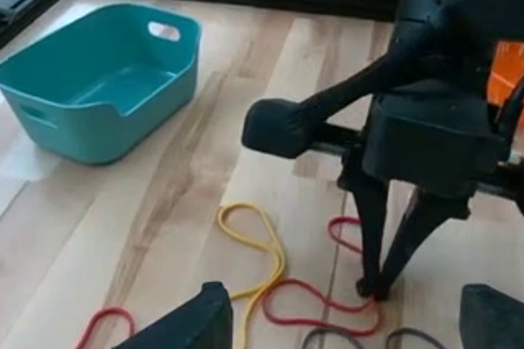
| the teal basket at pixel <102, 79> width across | 16.4 centimetres |
